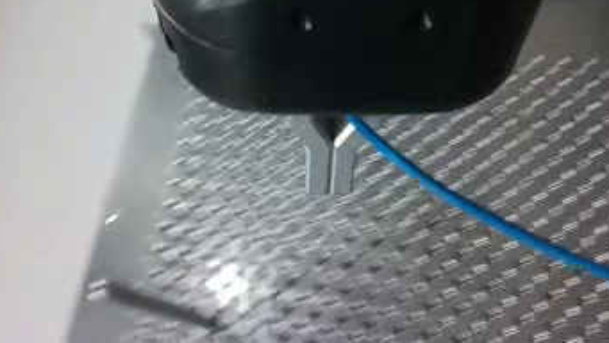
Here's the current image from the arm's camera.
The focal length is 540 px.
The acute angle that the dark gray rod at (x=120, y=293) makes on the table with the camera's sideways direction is 19 degrees.
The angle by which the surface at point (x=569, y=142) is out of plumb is 90 degrees.
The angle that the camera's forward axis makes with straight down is 24 degrees.
